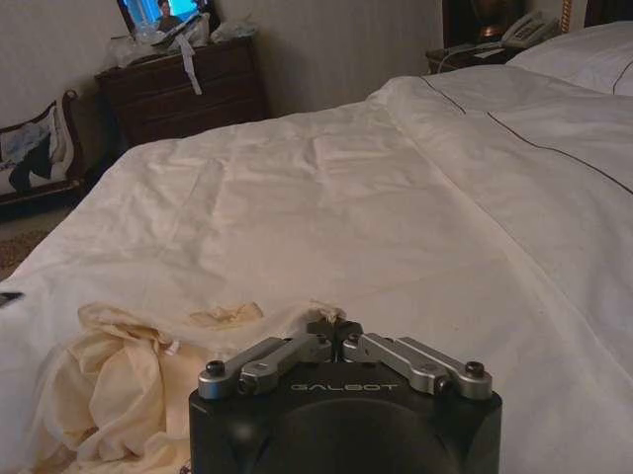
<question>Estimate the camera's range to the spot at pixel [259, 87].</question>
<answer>2.930 m from the camera.</answer>
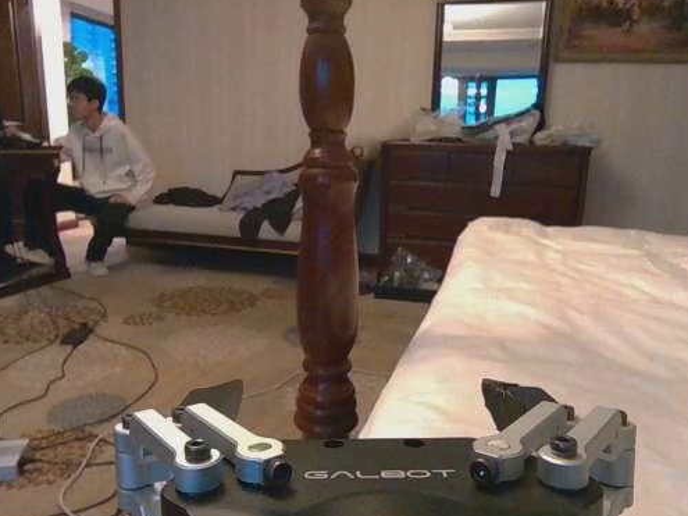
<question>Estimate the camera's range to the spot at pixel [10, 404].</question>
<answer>1.785 m from the camera.</answer>
